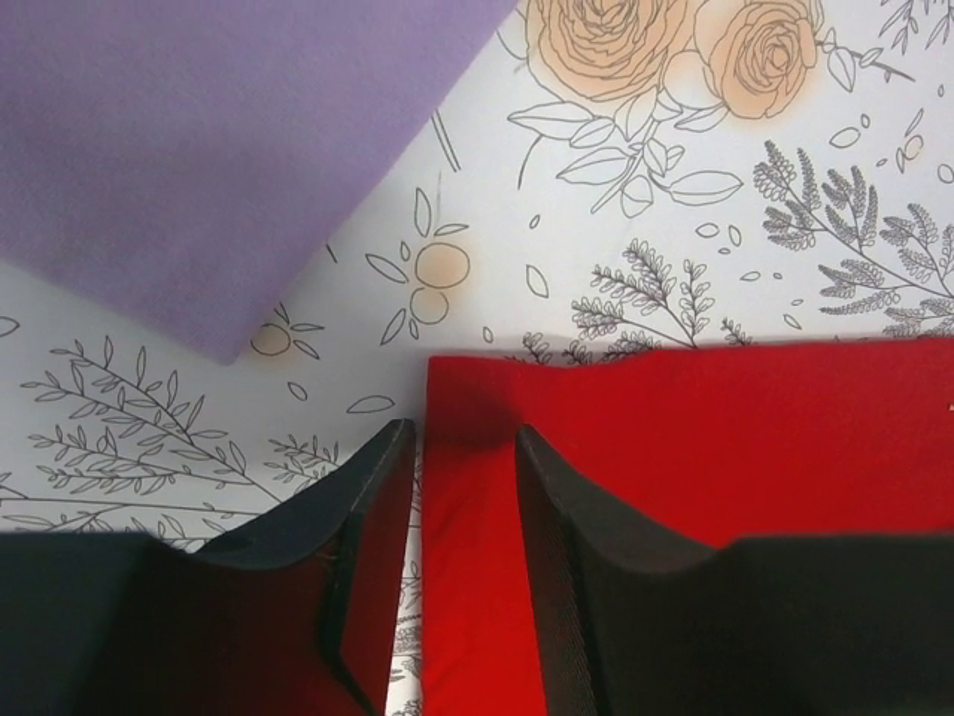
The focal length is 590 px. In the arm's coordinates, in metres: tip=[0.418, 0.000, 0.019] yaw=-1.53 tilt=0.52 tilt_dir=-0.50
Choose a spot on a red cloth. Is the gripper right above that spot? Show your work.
Red cloth: pixel (731, 443)
Spot straight below the gripper: (455, 426)
Gap right in the image ≈ 0.088 m
Gap up in the image ≈ -0.020 m
Image right, in the arm's axes = (cos(yaw), sin(yaw)) = (cos(-1.53), sin(-1.53)) = (0.041, -0.999)
Image up, in the arm's axes = (-sin(yaw), cos(yaw)) = (0.999, 0.041)
Move = gap right * image right + gap up * image up = 0.088 * (0.041, -0.999) + (-0.020) * (0.999, 0.041) = (-0.016, -0.089) m
Goal = tip + move = (0.418, 0.000) + (-0.016, -0.089) = (0.402, -0.089) m
Length of the move = sqrt((-0.016)^2 + (-0.089)^2) = 0.090 m
Lined up (within 0.02 m)? 0.090 >= 0.02, so no
